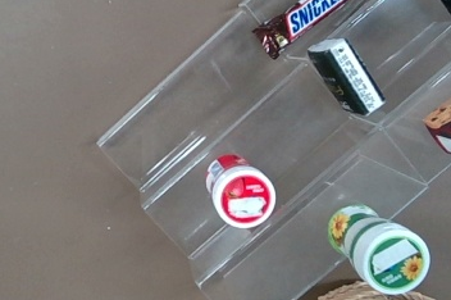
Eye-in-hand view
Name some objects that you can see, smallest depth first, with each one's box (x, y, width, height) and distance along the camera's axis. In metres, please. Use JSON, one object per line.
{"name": "white green-lidded bottle", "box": [328, 205, 102, 90], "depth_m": 0.381}
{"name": "red white small jar", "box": [206, 154, 71, 74], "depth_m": 0.410}
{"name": "chocolate candy bar", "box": [308, 38, 76, 77], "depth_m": 0.435}

